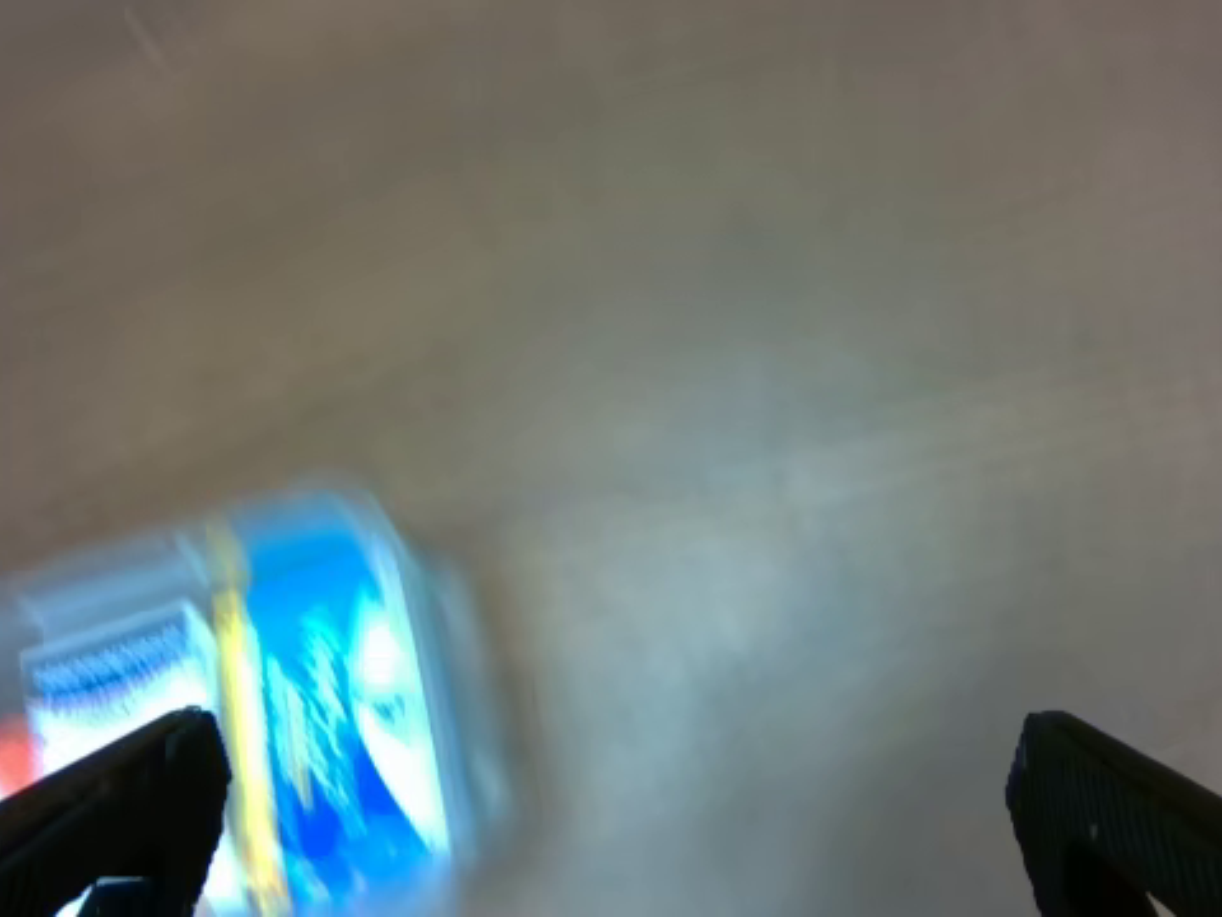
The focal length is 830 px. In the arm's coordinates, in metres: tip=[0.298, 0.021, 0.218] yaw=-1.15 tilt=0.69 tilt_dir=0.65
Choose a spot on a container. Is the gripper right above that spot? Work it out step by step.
Container: pixel (322, 689)
Spot straight below the gripper: (719, 689)
Error right in the picture ≈ -0.147 m
Error up in the picture ≈ -0.001 m
Picture right, in the arm's axes = (cos(yaw), sin(yaw)) = (cos(-1.15), sin(-1.15)) = (0.408, -0.913)
Picture up, in the arm's axes = (-sin(yaw), cos(yaw)) = (0.913, 0.408)
Move = error right × picture right + error up × picture up = -0.147 × (0.408, -0.913) + (-0.001) × (0.913, 0.408) = (-0.061, 0.134) m
Target = tip + move = (0.298, 0.021) + (-0.061, 0.134) = (0.237, 0.155) m
Distance to move = √((-0.061)² + 0.134²) = 0.147 m
Lined up (within 0.02 m)? 0.147 ≥ 0.02, so no
